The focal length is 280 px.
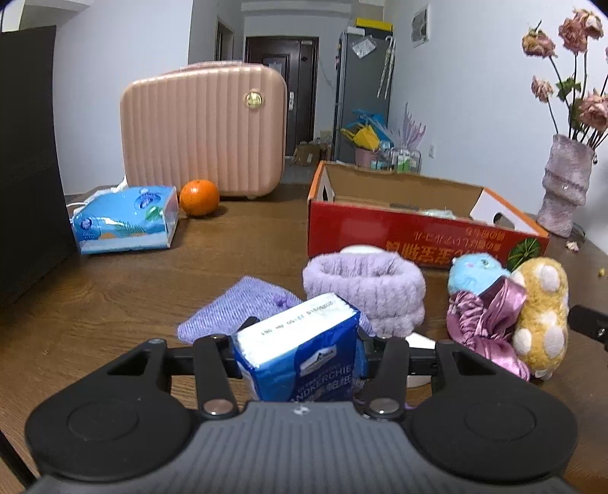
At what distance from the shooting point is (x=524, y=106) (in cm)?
74.9

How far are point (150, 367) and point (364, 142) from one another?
8.760 ft

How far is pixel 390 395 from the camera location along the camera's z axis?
2.54 inches

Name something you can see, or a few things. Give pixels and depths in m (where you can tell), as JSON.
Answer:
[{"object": "orange", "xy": [199, 197], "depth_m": 0.399}, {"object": "blue tissue pack", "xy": [300, 353], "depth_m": 0.099}, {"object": "red box", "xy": [380, 232], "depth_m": 0.298}, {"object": "pink case", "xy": [205, 129], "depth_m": 0.415}, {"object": "lilac cloth", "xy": [235, 304], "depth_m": 0.198}, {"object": "vase", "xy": [565, 182]}]

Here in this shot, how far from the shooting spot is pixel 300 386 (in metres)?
0.103

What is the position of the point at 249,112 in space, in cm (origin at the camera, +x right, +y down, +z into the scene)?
(-8.4, -22.5, 40.6)

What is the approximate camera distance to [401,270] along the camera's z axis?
21.2cm

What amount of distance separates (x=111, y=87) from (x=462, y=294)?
3.251m

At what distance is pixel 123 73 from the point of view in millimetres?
1967

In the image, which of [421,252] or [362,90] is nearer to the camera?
[421,252]

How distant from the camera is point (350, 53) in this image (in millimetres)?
2344

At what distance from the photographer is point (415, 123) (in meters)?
1.974

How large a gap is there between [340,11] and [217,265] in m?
4.662

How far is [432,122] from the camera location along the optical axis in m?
1.656

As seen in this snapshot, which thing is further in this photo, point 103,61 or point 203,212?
point 103,61

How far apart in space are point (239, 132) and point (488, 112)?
124.4 centimetres

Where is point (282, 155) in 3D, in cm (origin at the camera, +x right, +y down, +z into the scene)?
(-3.4, -17.0, 46.6)

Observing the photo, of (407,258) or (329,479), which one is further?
(407,258)
